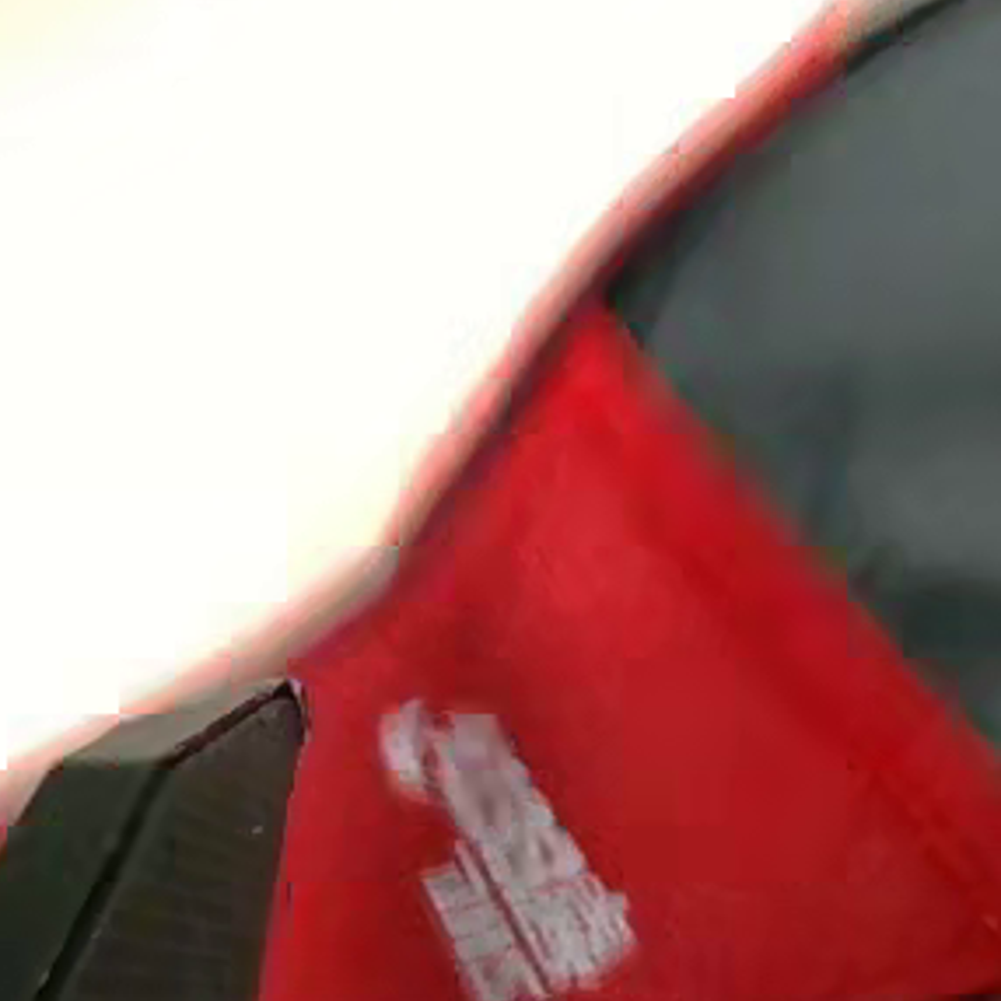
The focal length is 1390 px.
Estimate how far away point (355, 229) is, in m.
0.18
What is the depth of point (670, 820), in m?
0.13
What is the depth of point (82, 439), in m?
0.17
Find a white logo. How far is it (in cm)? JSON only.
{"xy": [533, 925], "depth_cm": 13.2}
